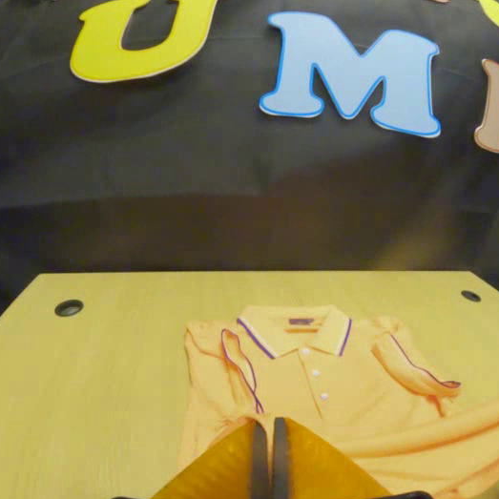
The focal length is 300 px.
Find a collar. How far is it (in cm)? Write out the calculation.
Pixel: (265, 321)
Opposite edges: (248, 332), (350, 331)
Apparent size = √((350 - 248)² + (332 - 331)²) = 102 px
True size ≈ 15.9 cm
Depth = focal length · true size / apparent size = 300 · 15.9 / 102 = 46.8 cm
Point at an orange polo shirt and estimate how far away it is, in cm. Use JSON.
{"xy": [312, 365], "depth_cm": 39.7}
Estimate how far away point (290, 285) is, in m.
0.617
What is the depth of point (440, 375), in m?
0.387
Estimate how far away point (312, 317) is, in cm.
49.2
